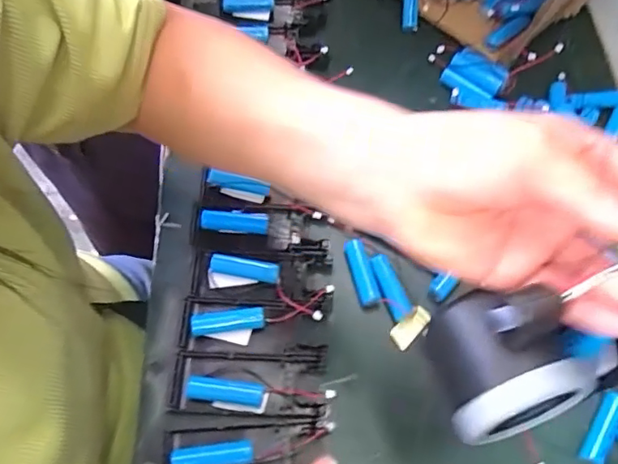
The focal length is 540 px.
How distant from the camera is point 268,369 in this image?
0.369 metres

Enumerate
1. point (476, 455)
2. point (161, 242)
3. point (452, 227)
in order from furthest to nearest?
1. point (161, 242)
2. point (476, 455)
3. point (452, 227)

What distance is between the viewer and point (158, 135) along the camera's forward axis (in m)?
0.353

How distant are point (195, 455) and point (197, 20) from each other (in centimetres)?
26.4

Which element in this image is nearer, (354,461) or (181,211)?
(354,461)

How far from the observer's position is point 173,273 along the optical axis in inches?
15.62

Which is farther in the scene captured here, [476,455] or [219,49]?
[476,455]

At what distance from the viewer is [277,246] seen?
41.0 centimetres

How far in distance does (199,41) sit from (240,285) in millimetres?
171

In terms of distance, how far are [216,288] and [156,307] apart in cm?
4.3

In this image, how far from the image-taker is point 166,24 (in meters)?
0.327

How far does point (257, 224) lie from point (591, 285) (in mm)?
250

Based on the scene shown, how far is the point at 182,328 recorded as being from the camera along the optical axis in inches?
14.60

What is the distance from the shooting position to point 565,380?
0.213 metres

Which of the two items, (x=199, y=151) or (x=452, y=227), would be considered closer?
(x=452, y=227)

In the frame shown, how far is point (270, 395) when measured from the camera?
1.181 ft

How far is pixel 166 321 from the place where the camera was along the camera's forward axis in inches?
14.84

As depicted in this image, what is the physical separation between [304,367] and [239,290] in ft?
0.240

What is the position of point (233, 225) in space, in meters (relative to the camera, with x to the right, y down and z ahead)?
(-0.057, -0.005, 0.407)

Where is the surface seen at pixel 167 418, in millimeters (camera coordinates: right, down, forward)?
(-92, 121, 349)

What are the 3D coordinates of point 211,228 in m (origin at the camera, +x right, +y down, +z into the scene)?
(-0.074, -0.003, 0.409)

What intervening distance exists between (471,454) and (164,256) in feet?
0.850

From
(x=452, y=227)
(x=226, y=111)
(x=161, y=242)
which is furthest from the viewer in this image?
(x=161, y=242)
